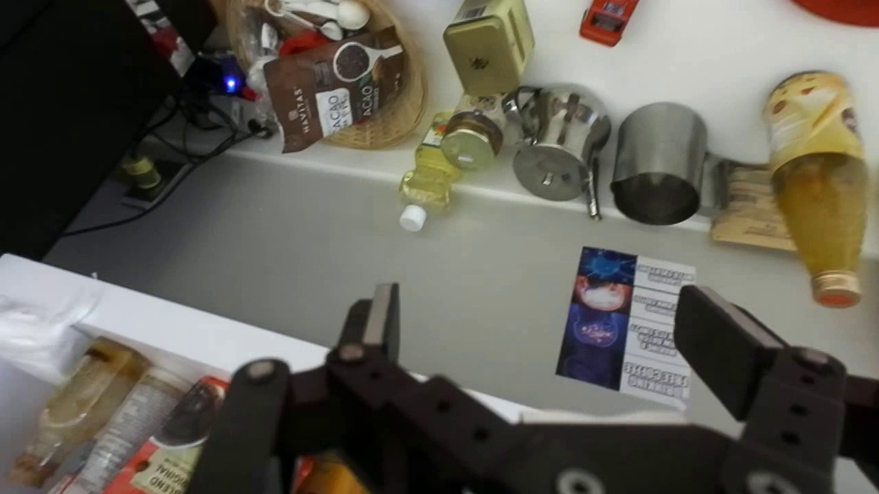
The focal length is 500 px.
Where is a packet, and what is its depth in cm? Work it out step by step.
Pixel: (331, 83)
Edges: (327, 44), (350, 125)
Span in pixels = √((350 - 327)² + (125 - 44)²) = 84 px
Actual span ≈ 10.7 cm
Distance = focal length × actual span / span in pixels = 500 × 10.7 / 84 = 63.7 cm
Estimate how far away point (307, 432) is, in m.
0.11
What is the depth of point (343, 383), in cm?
10.6
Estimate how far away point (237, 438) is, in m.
0.09
